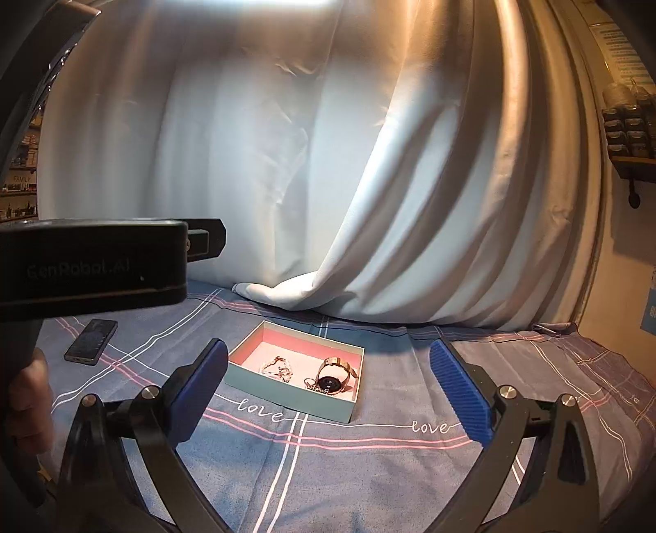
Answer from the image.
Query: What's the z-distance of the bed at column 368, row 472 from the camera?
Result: 218 mm
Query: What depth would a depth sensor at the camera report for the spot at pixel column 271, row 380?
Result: 314 mm
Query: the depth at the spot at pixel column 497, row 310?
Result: 591 mm
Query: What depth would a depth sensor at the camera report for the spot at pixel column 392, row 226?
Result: 452 mm
